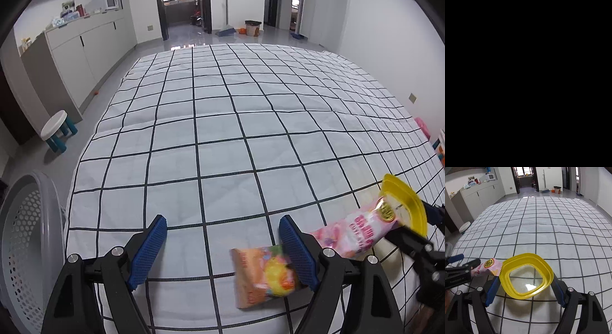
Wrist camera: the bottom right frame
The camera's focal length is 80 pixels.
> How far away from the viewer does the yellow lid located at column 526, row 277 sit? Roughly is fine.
About 5in.
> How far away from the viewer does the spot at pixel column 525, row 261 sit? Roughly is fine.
About 5in.
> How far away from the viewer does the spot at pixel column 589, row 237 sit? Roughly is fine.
About 7in.
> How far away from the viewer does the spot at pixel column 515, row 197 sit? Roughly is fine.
About 84in.
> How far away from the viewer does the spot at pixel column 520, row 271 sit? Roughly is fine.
About 6in.
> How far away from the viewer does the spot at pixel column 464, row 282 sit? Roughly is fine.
About 4in.
